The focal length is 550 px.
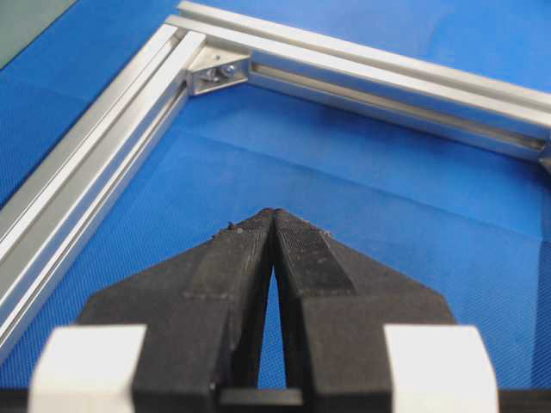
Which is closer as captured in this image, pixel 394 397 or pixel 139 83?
pixel 394 397

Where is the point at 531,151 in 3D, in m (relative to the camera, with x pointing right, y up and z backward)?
(0.163, 0.032, -0.334)

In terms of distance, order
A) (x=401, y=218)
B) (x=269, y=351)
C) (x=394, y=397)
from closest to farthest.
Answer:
1. (x=394, y=397)
2. (x=269, y=351)
3. (x=401, y=218)

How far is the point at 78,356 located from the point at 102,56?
1.179 feet

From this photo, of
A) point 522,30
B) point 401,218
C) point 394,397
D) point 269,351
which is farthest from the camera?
point 522,30

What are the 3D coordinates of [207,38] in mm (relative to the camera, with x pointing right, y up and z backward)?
(-39, 111, -368)

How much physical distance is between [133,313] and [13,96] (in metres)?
0.331

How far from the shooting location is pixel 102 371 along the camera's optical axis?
0.064 meters

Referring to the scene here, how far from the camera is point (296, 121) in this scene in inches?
13.93

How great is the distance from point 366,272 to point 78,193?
0.687ft

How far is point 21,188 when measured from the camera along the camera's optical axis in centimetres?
26.6

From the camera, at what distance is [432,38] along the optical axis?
435mm

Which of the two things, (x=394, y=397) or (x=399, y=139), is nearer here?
(x=394, y=397)

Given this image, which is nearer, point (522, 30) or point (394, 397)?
point (394, 397)

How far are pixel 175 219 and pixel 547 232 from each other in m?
0.206

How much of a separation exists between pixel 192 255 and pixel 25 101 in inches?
11.85

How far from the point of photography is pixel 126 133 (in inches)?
11.83

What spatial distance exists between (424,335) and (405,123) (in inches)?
11.80

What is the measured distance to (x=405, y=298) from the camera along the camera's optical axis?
0.246ft

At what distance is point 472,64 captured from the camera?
1.354 feet

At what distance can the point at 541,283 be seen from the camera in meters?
0.281

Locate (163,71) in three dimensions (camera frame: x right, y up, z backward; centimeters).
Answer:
(-6.4, 8.2, -34.1)

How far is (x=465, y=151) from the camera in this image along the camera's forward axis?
343 millimetres
